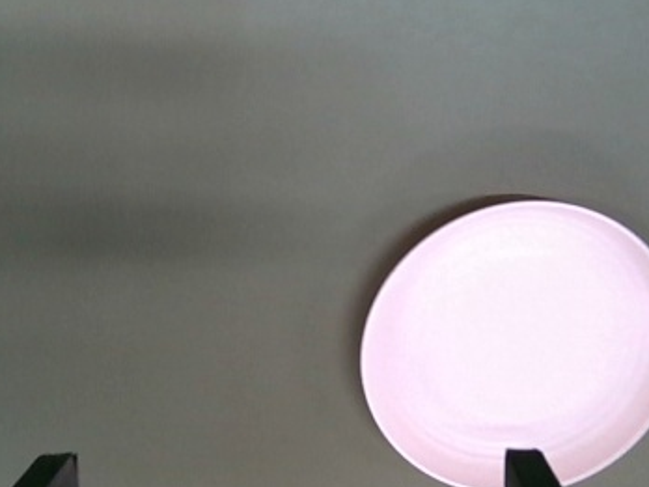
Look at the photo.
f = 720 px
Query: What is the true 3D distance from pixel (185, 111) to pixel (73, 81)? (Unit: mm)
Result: Best guess: 65 mm.
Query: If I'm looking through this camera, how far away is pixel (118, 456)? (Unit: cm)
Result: That's 48.8 cm.
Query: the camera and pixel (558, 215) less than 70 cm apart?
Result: yes
